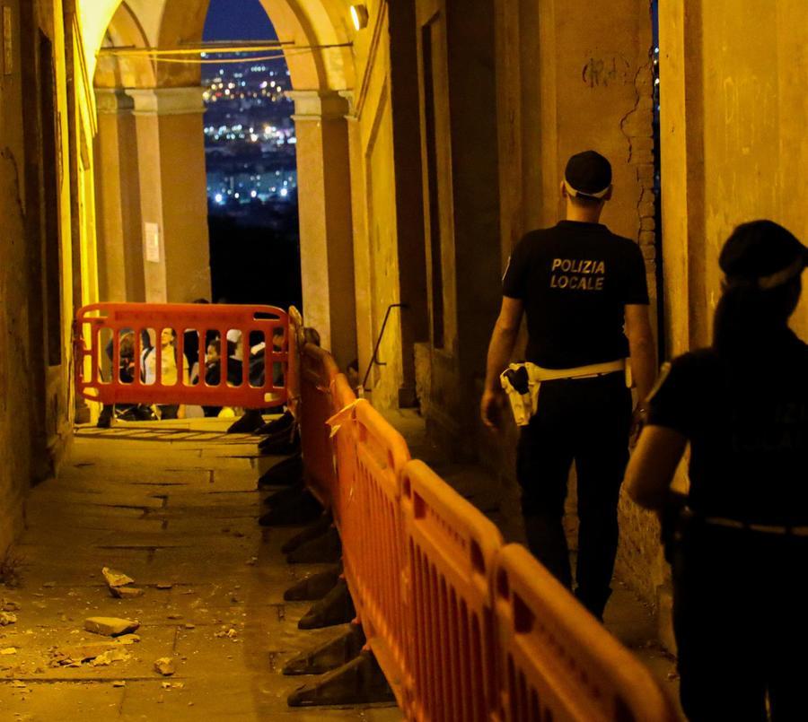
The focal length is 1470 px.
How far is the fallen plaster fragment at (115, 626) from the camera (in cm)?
684.0
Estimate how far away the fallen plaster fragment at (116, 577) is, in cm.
768.0
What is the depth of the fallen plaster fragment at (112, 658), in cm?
640.6
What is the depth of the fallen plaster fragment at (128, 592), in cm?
752.7
